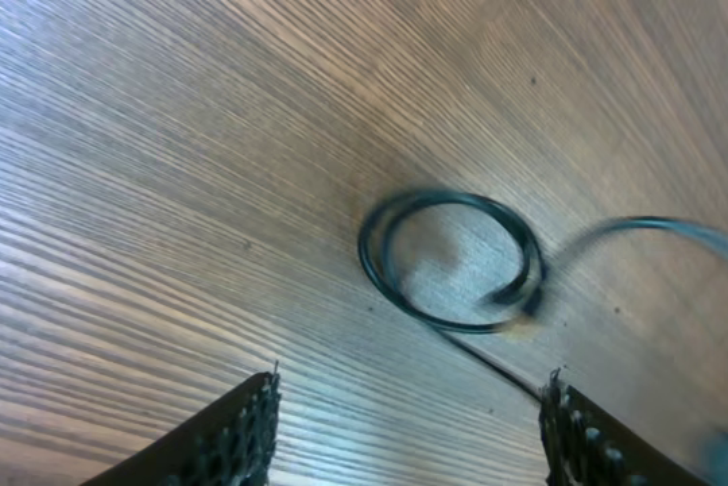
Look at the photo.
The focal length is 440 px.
**Question:** Tell me how much farther the gripper must advance to line up with the coil near column 448, row 259.
A: 3.8 in
B: 13.0 in
C: 7.0 in
D: 24.1 in
**Answer:** C

**Question:** The coil near column 448, row 259, relative to the gripper: left side or right side?
A: left
B: right
**Answer:** B

